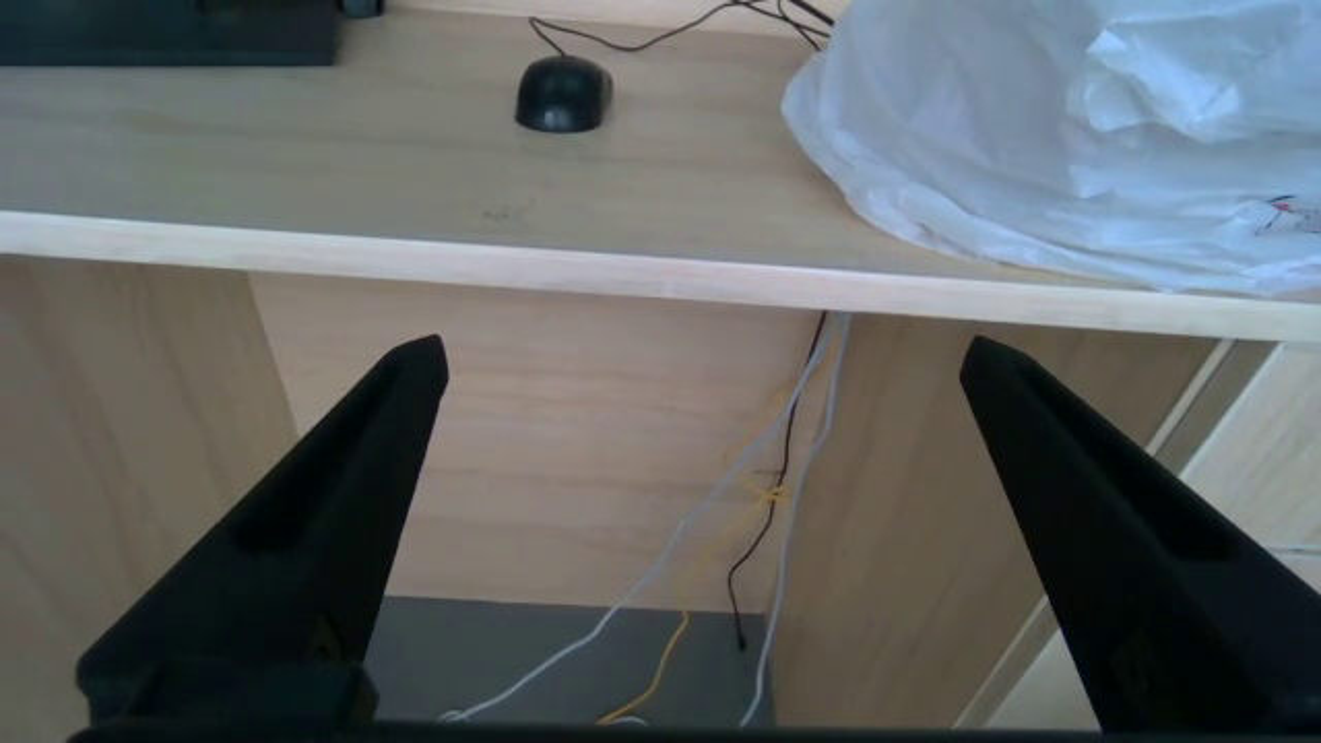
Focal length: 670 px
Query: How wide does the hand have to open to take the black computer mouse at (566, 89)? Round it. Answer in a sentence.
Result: I'd say 5 centimeters.
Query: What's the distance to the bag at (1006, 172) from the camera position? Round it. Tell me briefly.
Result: Depth: 25 centimeters.
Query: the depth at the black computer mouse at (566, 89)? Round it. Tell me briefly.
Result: Looks like 37 centimeters.
